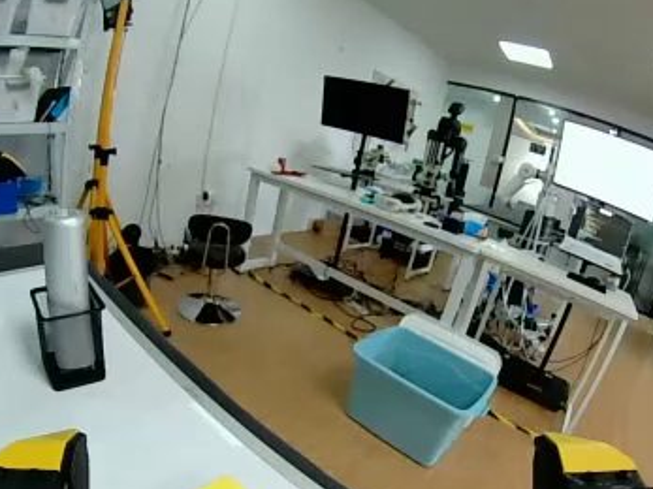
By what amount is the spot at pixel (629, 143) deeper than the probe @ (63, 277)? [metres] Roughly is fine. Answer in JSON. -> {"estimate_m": 1.2}
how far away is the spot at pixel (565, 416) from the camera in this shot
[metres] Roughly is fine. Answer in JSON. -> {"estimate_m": 1.7}
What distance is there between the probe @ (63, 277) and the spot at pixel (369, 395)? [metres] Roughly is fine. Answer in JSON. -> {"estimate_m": 1.3}
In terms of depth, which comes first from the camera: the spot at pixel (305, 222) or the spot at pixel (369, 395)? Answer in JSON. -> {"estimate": "spot at pixel (369, 395)"}
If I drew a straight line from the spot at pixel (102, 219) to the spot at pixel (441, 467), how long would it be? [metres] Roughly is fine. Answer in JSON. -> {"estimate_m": 1.9}
